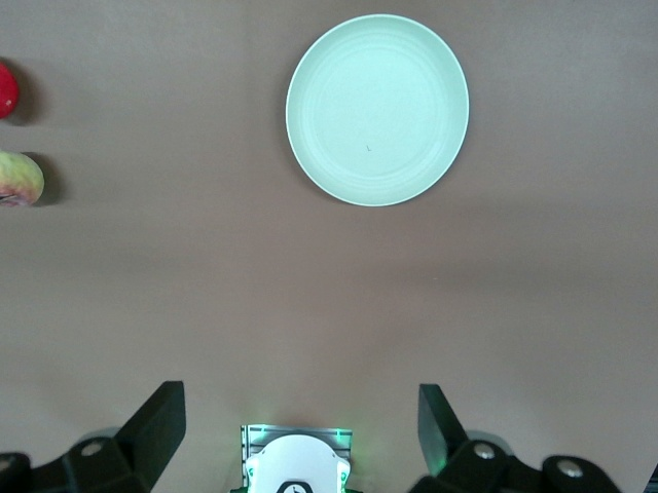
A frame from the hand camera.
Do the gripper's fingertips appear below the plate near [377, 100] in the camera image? Yes.
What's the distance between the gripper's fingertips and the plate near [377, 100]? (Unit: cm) Approximately 42.2 centimetres.
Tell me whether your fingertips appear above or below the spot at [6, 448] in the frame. Above.
